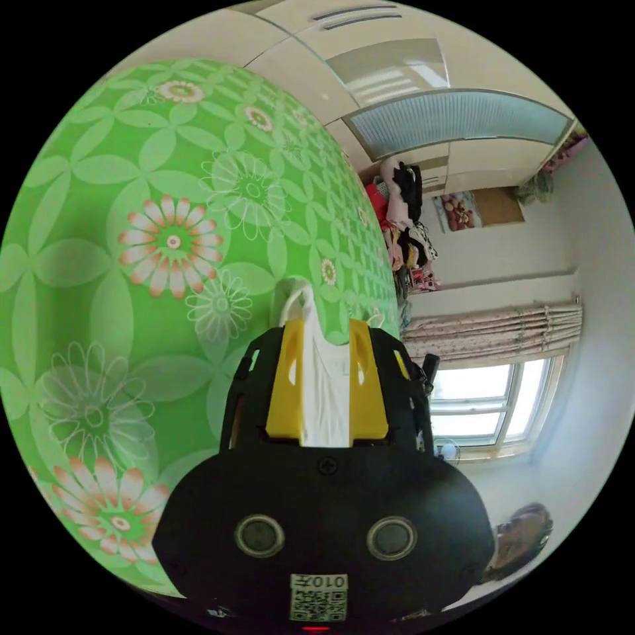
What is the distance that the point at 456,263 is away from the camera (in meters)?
1.66

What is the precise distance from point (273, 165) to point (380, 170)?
3.606 feet

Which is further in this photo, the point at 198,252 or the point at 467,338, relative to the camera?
the point at 467,338

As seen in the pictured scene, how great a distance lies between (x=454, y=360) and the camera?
171.6 centimetres

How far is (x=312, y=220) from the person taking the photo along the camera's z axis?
10.74 inches

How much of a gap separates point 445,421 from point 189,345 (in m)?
3.32

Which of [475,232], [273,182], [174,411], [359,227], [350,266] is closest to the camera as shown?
[174,411]

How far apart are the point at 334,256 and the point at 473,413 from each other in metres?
3.06

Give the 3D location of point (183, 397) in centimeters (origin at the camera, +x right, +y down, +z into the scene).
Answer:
(-9.8, 5.3, 10.7)

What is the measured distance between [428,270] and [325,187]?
1.96m

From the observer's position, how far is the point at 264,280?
18.4cm

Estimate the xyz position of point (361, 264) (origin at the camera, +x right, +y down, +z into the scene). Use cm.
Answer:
(10.6, -14.8, 44.7)

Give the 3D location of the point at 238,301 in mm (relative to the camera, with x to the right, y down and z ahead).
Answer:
(-72, -20, 157)

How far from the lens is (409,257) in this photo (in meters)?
1.53

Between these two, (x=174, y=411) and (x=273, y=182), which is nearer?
(x=174, y=411)

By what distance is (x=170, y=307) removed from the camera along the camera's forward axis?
0.11 meters

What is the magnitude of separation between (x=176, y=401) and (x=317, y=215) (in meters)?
0.32

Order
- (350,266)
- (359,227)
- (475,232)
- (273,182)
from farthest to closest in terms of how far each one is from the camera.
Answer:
(475,232), (359,227), (350,266), (273,182)

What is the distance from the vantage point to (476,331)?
1.48m

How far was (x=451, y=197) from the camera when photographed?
4.741 feet

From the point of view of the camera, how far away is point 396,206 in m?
0.90

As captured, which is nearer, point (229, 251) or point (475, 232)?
point (229, 251)

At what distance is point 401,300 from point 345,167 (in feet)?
4.78
